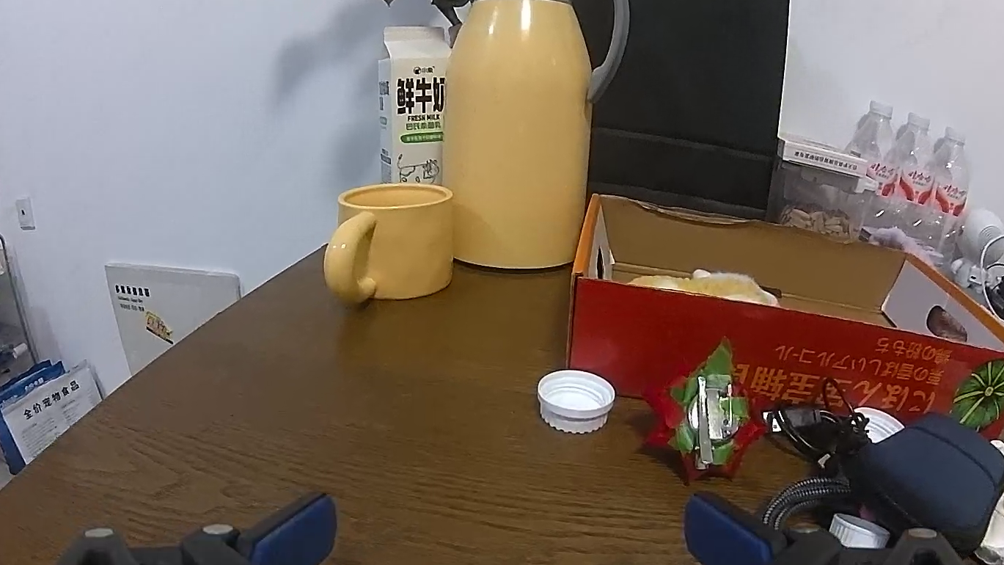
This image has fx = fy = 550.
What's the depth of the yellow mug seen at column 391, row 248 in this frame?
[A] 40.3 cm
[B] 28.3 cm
A
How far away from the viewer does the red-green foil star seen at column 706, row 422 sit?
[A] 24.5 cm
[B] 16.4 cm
A
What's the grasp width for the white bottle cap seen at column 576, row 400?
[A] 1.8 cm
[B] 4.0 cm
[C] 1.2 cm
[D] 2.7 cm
B
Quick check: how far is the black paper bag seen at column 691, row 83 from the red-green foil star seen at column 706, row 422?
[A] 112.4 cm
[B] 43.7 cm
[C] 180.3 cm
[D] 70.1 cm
B
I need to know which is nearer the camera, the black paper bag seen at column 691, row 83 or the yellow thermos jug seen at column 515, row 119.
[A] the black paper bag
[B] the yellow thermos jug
B
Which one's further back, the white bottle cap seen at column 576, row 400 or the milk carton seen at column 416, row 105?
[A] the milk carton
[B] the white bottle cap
A
